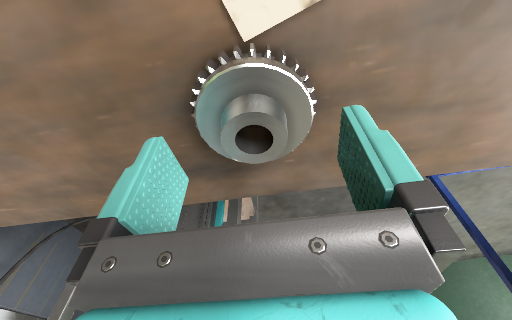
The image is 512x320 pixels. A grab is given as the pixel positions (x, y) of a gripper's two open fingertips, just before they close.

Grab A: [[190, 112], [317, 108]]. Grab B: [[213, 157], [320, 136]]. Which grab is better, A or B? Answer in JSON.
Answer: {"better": "A", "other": "slips"}

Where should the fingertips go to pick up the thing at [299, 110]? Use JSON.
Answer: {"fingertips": [[190, 110], [317, 110]]}

